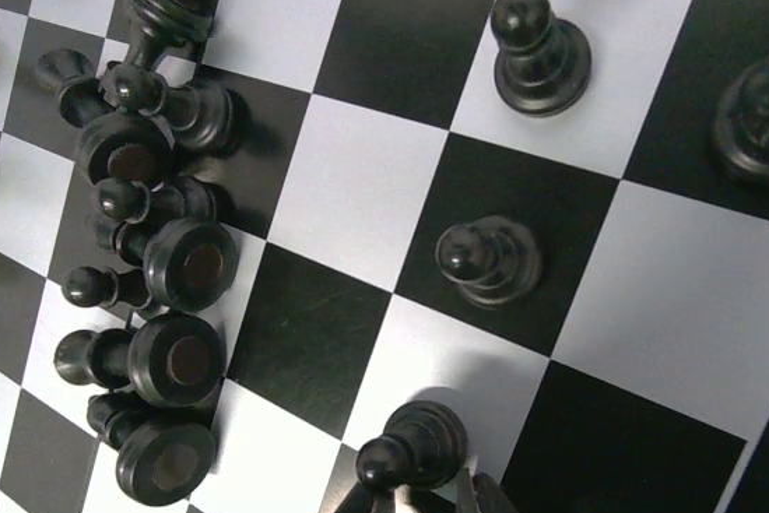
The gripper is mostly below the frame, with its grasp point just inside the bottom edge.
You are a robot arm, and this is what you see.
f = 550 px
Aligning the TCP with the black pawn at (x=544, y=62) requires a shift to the right.
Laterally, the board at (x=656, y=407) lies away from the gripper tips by 4 cm right.
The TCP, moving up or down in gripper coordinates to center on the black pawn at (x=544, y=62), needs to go 7 cm up.
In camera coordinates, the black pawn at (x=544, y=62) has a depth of 8 cm.
